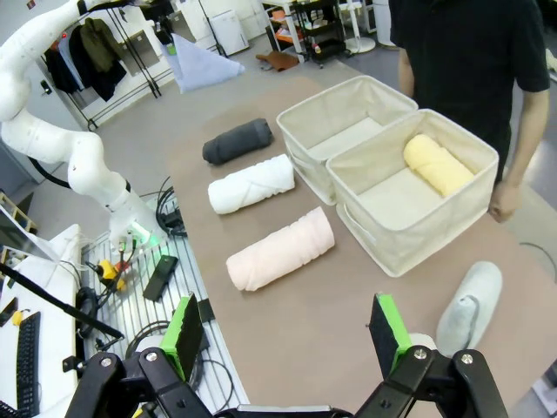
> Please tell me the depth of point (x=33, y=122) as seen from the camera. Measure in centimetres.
Somewhere near 62.7 centimetres.
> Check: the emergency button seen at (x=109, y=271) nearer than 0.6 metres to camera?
No.
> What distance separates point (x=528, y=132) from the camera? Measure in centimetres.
I'd estimate 54.7 centimetres.
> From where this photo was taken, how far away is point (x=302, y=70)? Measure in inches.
The depth is 116.7 inches.
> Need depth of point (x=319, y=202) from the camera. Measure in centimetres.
Looks like 72.2 centimetres.
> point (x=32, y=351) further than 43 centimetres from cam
Yes.
